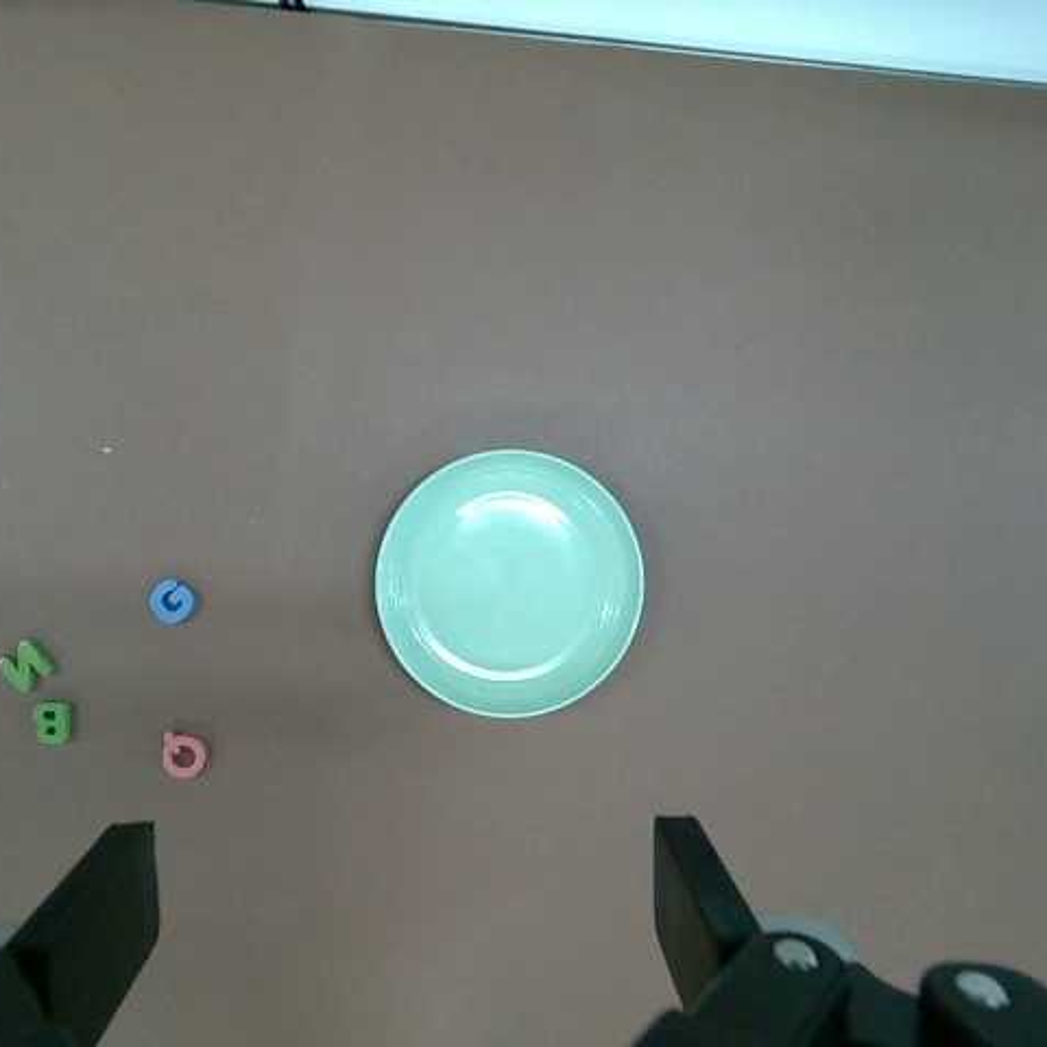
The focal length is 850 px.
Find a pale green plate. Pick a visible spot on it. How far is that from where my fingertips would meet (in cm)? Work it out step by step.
Where the fingertips would meet: at (405, 834), depth ≈ 16.4 cm
Pale green plate: at (511, 568), depth ≈ 64.1 cm
Ahead = object depth − fingertip depth = 64.1 − 16.4 = 47.7 cm
Right of the fingertips ≈ 4.9 cm
Down from the fingertips ≈ -2.8 cm
Distance = √(ahead² + right² + down²) = √(47.7² + 4.9² + (-2.8)²) = 48.0 cm
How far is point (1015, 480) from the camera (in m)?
0.65
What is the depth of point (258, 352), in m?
0.63
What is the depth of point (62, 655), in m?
0.64
